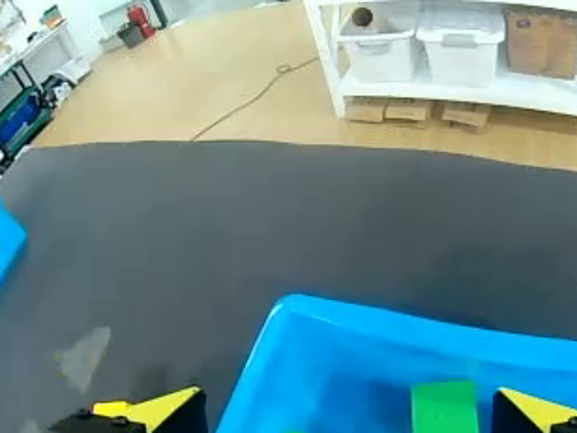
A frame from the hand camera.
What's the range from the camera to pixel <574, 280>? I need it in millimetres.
192mm

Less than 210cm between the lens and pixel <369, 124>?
yes

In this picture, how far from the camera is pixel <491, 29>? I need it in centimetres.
108.6cm

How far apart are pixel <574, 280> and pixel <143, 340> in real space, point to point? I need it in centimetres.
30.3cm

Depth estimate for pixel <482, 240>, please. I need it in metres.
0.235m

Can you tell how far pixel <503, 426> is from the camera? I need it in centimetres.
9.2cm

